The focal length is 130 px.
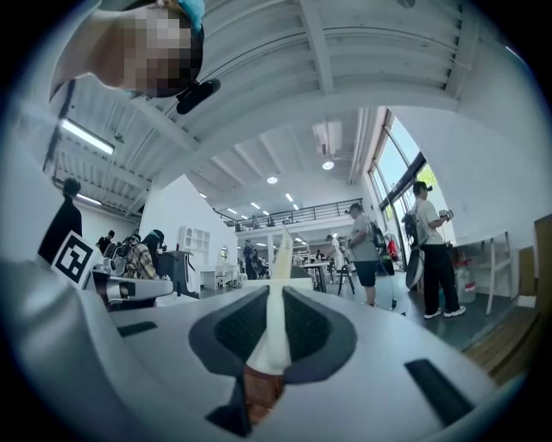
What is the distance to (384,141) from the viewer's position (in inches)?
134.07

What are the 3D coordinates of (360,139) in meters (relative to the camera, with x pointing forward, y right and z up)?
(4.124, 3.301, 3.301)

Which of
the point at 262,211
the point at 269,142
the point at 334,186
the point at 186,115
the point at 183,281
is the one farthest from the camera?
the point at 262,211

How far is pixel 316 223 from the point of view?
7.008 metres

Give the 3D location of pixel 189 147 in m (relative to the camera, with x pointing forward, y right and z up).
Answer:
(1.637, -1.371, 1.178)

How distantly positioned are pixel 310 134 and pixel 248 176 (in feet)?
15.730

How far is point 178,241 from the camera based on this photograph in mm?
3472

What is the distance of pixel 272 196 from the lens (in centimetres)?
850.7

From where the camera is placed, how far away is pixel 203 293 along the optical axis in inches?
123.23

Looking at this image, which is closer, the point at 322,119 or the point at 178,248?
the point at 178,248

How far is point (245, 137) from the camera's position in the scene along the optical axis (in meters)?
1.545

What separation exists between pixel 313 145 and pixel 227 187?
21.485 feet

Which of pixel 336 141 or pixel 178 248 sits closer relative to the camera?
pixel 178 248

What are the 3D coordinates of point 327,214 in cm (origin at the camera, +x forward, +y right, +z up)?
(710.3, 286.5, 45.0)

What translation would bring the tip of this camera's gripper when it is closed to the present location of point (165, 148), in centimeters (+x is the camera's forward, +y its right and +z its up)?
(158.5, -197.9, 137.6)

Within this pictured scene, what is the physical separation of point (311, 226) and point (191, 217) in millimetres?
5812

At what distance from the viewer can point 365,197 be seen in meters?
6.046

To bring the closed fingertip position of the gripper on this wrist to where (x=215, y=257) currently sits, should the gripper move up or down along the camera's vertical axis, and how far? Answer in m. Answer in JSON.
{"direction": "down", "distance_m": 1.323}

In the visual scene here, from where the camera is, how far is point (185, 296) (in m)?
1.282

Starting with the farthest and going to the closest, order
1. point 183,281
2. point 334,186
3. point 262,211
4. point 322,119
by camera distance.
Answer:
point 262,211 → point 334,186 → point 322,119 → point 183,281

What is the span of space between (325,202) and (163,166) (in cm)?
739.5

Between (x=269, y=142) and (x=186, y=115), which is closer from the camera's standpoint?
(x=186, y=115)

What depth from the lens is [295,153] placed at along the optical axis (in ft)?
21.557

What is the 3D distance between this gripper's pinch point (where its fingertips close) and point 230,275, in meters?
5.772

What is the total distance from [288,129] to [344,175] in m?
4.351

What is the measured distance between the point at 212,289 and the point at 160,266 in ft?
7.210

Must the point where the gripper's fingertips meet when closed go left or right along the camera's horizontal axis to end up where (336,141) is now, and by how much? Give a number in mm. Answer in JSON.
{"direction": "right", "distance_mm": 2605}
